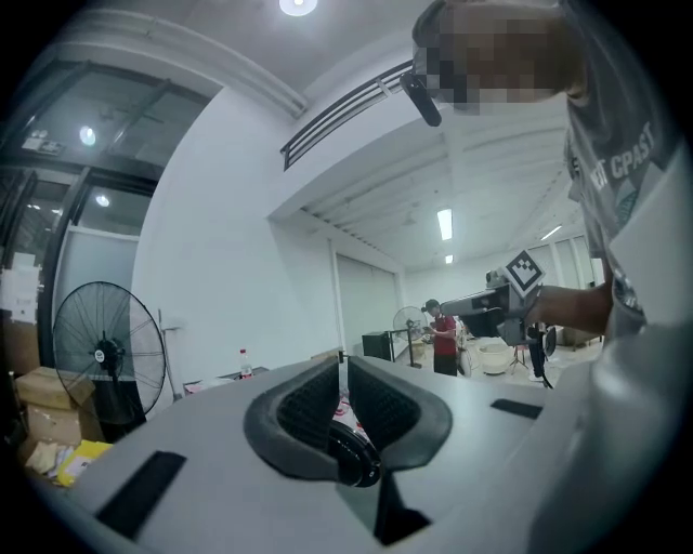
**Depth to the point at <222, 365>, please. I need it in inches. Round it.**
41 inches

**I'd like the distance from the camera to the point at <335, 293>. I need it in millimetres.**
2379 millimetres

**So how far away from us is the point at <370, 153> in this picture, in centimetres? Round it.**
107 centimetres

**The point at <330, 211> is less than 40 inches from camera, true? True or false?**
false

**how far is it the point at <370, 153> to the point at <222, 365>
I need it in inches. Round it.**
81 inches

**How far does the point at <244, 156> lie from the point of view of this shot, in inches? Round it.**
58 inches

